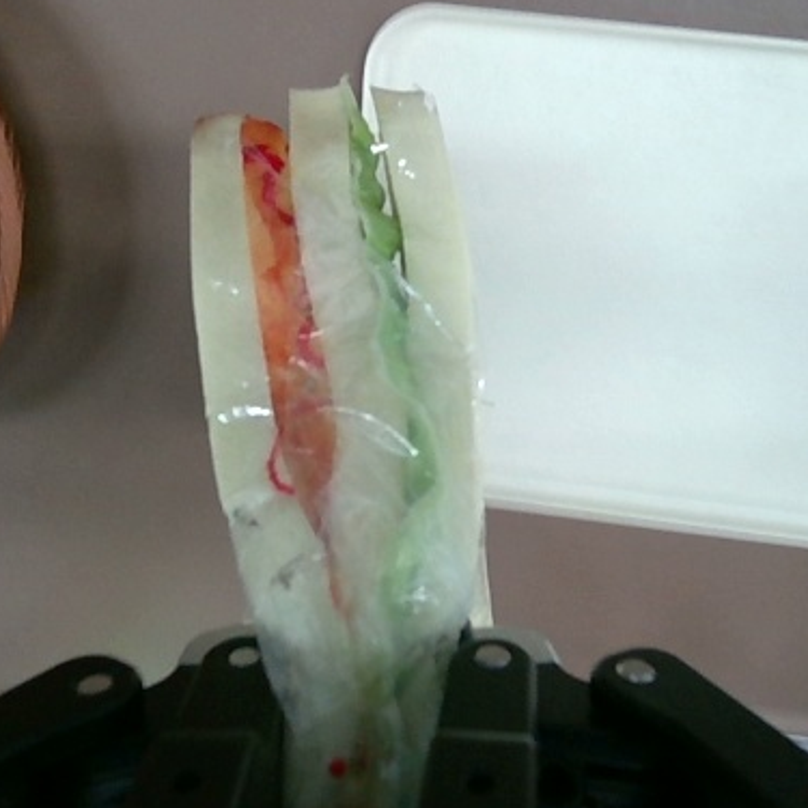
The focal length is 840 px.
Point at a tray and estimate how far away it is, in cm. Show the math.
Position in the image: (783, 270)
Edges: (710, 533), (759, 38)
Size in pixels = √((759 − 710)² + (533 − 38)²) = 497 px
Real size ≈ 27.0 cm
Depth = focal length × real size ÷ size in pixels = 840 × 27.0 ÷ 497 = 45.6 cm
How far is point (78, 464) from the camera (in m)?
0.516
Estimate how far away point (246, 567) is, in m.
0.127
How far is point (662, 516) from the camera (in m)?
0.480
